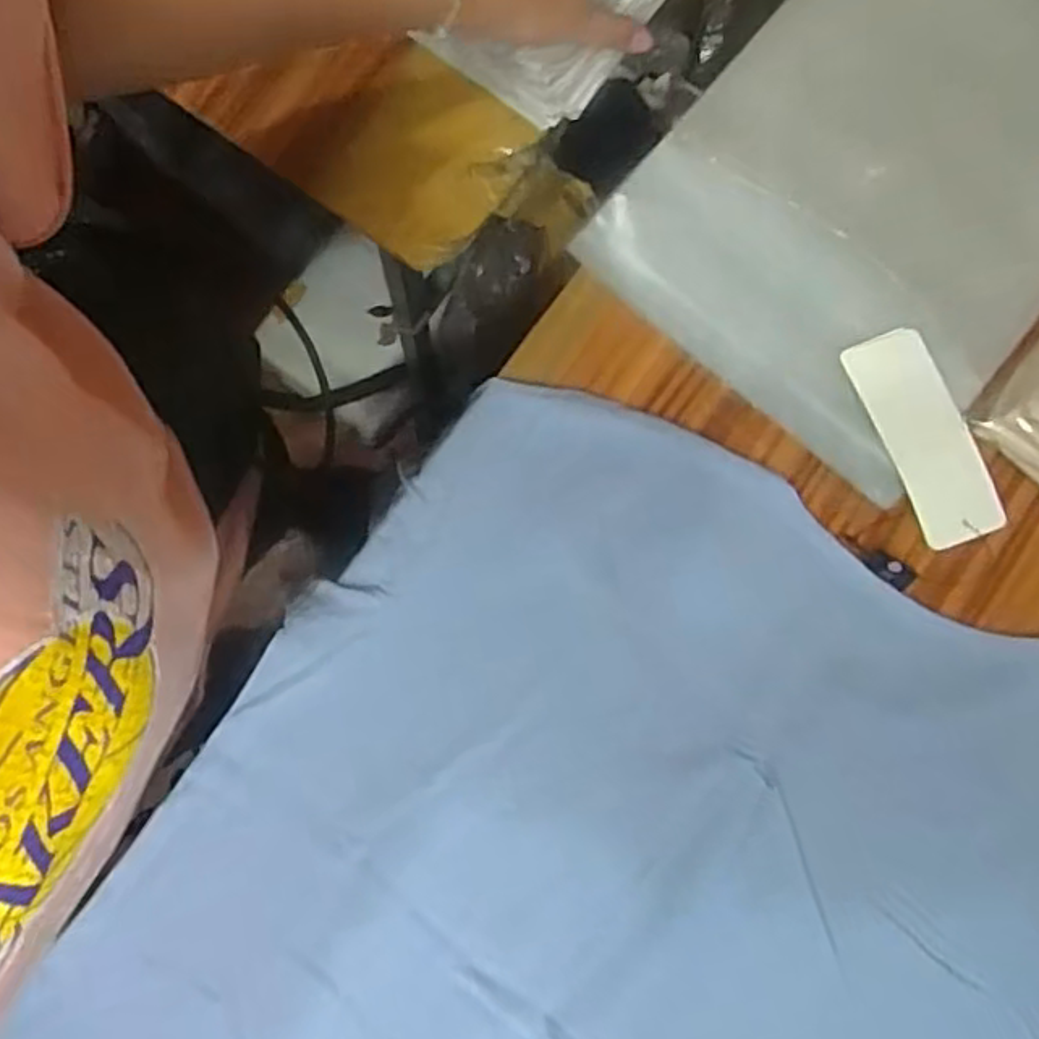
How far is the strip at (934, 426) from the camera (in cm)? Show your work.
Edges: (876, 336), (974, 541)
Actual size ≈ 12.6 cm
Apparent size = sqrt((974 - 876)^2 + (541 - 336)^2) = 227 px
Focal length ≈ 910 px
Distance from the camera = focal length * actual size / apparent size = 910 * 12.6 / 227 = 50.5 cm
